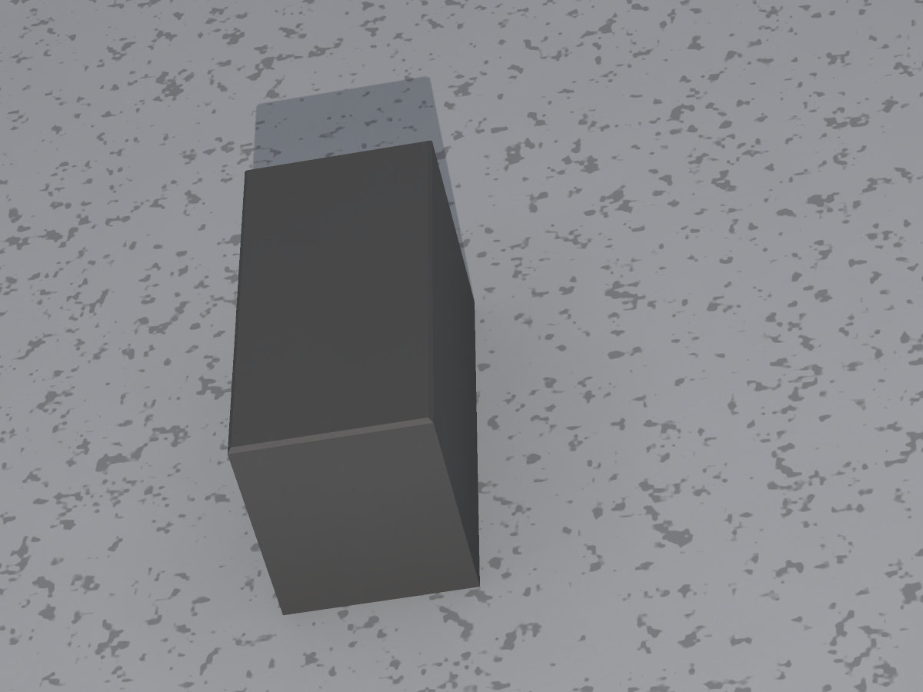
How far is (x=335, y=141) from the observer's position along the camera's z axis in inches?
29.62

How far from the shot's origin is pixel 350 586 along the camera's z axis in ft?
2.097

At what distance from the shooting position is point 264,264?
652 mm

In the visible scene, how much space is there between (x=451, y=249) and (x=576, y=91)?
0.282ft

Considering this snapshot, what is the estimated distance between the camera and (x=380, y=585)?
2.097 ft

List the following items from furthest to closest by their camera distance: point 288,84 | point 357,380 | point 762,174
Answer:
point 288,84
point 762,174
point 357,380

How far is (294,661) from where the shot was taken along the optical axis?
63.6cm

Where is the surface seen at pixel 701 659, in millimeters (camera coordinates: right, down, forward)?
(45, 58, 616)

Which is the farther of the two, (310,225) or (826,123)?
(826,123)

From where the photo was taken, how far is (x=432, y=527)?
0.629 metres

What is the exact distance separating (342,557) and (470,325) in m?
0.074

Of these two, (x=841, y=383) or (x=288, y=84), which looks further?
(x=288, y=84)

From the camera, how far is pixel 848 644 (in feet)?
2.005

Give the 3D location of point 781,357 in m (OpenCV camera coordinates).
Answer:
(0.065, 0.002, 0.671)

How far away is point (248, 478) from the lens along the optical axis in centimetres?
61.9

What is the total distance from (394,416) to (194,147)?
167 mm

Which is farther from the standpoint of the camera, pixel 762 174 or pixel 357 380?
pixel 762 174

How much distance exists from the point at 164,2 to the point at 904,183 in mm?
201

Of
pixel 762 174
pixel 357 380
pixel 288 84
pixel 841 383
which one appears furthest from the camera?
pixel 288 84

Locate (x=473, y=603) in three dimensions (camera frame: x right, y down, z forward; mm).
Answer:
(2, 49, 638)

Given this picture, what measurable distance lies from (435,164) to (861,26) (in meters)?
0.125

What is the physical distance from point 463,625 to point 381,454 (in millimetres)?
41

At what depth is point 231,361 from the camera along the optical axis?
2.309 ft
